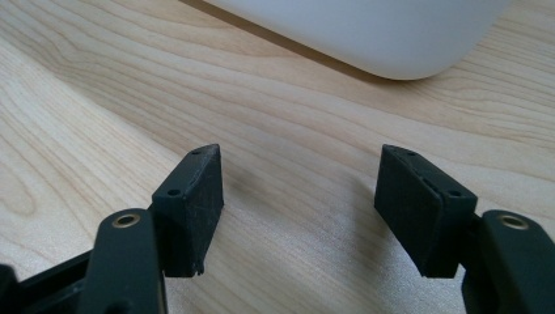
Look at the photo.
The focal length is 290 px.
[request] I wonder if point (221, 233) is further away from the camera than point (529, 128).
[reply] no
[request] Point (280, 32) nearer to the lens than point (358, 192)?
[reply] no
[request] does point (29, 242) sit closer to the lens than point (196, 244) does
[reply] no
